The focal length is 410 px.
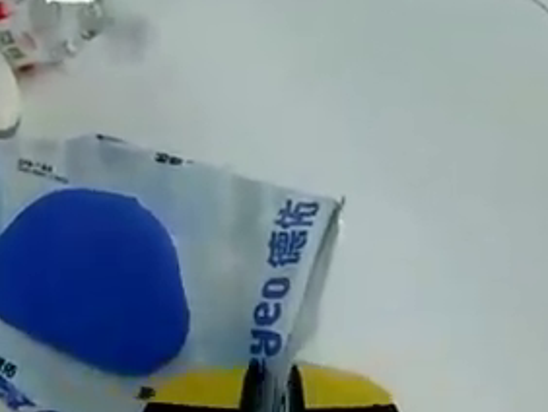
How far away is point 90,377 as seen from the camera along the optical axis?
0.14m

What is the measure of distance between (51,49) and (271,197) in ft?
0.62

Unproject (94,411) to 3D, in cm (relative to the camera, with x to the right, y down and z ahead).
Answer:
(-6.9, 8.0, 13.3)

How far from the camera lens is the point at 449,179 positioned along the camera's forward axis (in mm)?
169

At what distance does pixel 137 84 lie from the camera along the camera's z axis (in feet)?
0.72

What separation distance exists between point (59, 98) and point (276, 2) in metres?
0.15

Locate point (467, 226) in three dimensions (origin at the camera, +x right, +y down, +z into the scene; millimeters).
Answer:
(81, 9, 158)

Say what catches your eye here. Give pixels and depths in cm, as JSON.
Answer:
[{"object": "round white table", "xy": [482, 102], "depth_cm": 18.5}]

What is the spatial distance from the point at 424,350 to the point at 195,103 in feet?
0.52

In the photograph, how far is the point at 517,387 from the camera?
0.12 metres

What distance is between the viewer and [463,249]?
154 millimetres

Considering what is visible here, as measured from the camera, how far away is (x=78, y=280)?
0.16 m

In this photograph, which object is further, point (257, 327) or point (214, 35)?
point (214, 35)

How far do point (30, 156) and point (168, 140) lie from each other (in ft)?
0.26

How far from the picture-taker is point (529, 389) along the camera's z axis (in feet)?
0.41

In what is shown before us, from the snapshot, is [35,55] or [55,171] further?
[35,55]

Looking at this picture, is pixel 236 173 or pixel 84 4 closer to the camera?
pixel 236 173

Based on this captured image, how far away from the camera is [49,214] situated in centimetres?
17.3
